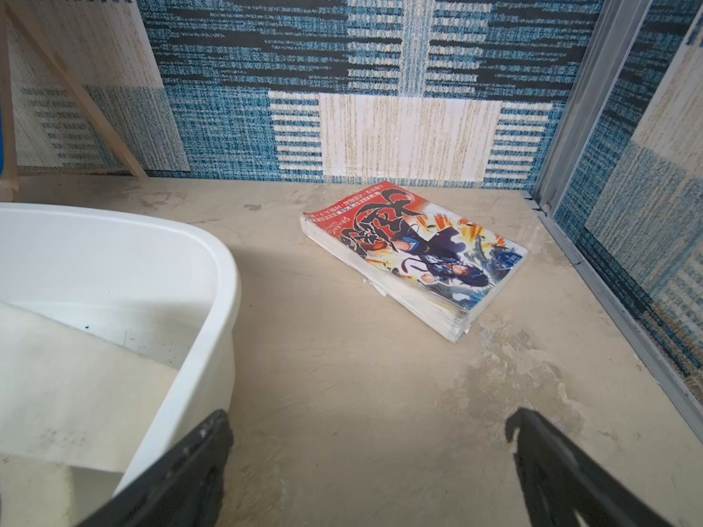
Measure the straight-line distance from point (642, 404) to point (306, 203). (Unit: millimeters)
Answer: 378 millimetres
Let me know the depth of point (173, 170). (Unit: millimeters)
Answer: 500 millimetres
Report the depth value at point (642, 404). (Unit: millimeters)
Answer: 202 millimetres
What distance is point (85, 500) from the camera at (millimeters)?
Answer: 172 millimetres
Tell me which of point (567, 116) and point (119, 263) is more distant from the lens.
Answer: point (567, 116)
